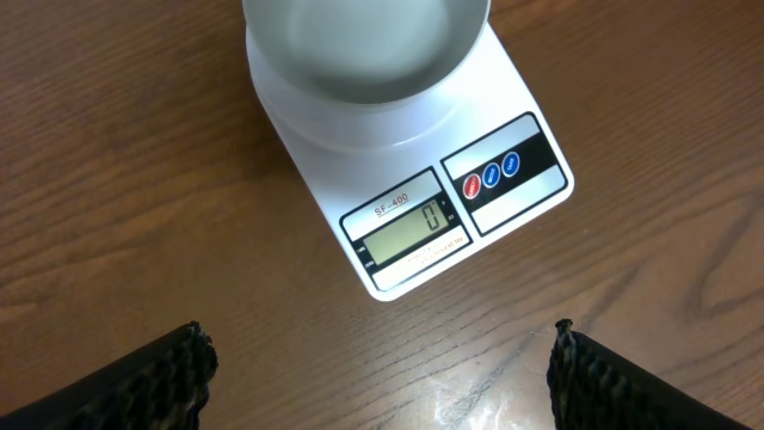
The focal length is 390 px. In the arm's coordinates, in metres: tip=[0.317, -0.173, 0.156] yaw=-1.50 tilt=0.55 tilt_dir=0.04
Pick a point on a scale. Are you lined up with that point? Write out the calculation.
Scale: at (433, 171)
Going straight down, the gripper lands at: (378, 291)
Error right in the image ≈ 0.033 m
Error up in the image ≈ 0.076 m
Image right, in the arm's axes = (cos(yaw), sin(yaw)) = (cos(-1.50), sin(-1.50)) = (0.071, -0.997)
Image up, in the arm's axes = (-sin(yaw), cos(yaw)) = (0.997, 0.071)
Move = error right × image right + error up × image up = 0.033 × (0.071, -0.997) + 0.076 × (0.997, 0.071) = (0.078, -0.028) m
Goal = tip + move = (0.317, -0.173) + (0.078, -0.028) = (0.395, -0.201) m
Distance to move = √(0.078² + (-0.028)²) = 0.083 m
Lined up (within 0.02 m)? 0.083 ≥ 0.02, so no
